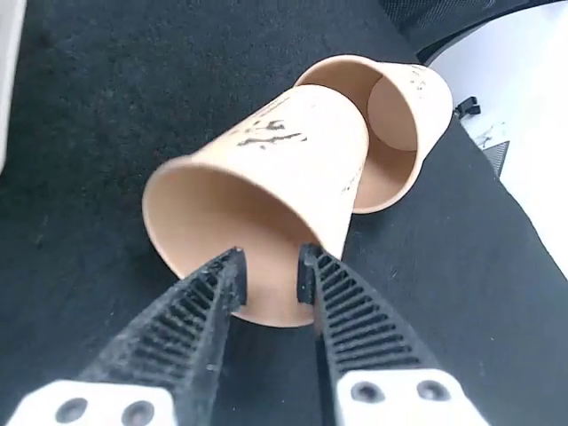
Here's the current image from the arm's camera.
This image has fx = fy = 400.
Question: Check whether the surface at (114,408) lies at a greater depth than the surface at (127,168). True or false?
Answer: False.

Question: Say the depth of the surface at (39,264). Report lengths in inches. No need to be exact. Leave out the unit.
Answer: 6

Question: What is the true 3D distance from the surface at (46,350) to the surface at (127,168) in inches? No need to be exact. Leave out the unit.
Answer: 3

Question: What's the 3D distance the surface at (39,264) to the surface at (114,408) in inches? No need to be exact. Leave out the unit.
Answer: 4

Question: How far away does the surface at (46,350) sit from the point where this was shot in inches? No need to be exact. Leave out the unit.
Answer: 5

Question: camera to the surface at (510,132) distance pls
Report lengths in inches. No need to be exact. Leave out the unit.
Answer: 52

